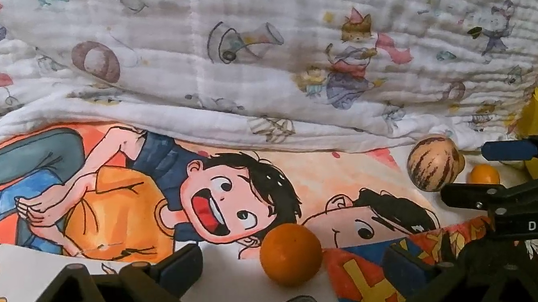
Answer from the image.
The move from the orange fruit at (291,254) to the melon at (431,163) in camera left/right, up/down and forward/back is 11.7 centimetres right, 5.0 centimetres up and 8.4 centimetres forward.
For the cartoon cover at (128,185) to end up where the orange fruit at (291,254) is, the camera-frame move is 10.3 centimetres right, 3.3 centimetres down and 2.1 centimetres back.
